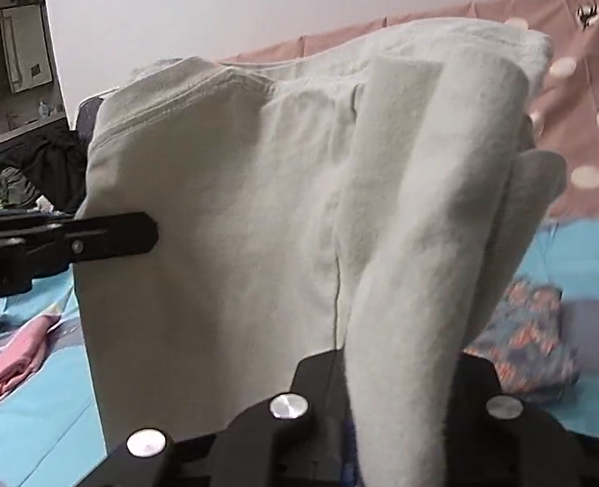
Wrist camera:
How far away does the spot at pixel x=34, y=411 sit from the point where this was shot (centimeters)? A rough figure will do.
46 centimeters
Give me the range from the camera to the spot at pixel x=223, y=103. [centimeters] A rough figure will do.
21 centimeters
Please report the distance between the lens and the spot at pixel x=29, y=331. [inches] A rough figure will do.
27 inches
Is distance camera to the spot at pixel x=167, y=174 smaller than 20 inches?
yes
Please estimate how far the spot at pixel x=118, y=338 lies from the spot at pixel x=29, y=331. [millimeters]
627 millimeters
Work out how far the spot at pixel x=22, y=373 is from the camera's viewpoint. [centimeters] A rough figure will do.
58 centimeters
